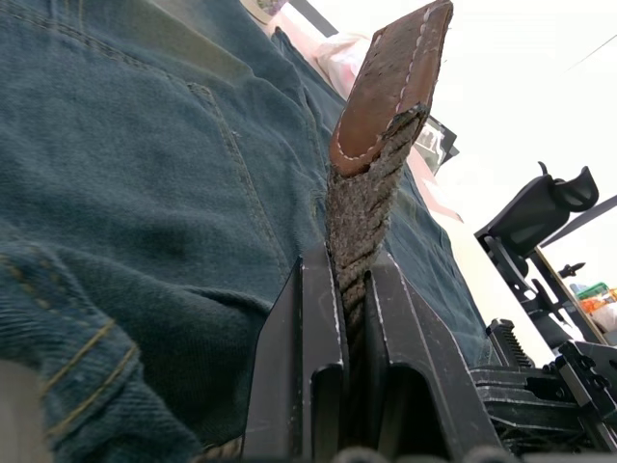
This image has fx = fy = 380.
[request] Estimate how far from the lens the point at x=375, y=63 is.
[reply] Around 9.0 centimeters
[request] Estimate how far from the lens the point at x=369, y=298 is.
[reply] Around 6.8 centimeters
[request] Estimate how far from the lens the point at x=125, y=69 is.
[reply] Around 19.6 centimeters
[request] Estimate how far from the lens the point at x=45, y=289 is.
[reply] Around 7.5 centimeters
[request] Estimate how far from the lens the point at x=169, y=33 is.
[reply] Around 25.3 centimeters
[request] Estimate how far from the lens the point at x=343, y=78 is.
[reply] Around 56.0 centimeters
